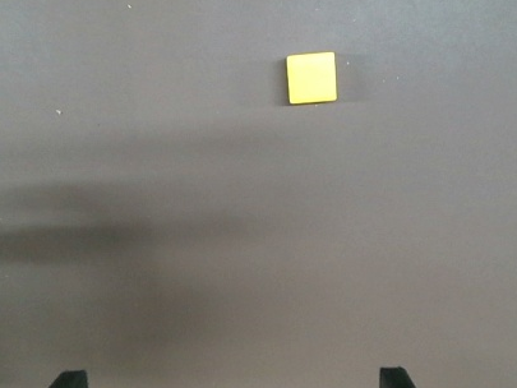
The estimated depth of the small bright yellow cube block from the camera is 52.8 cm.
The true width of the small bright yellow cube block is 4.9 cm.
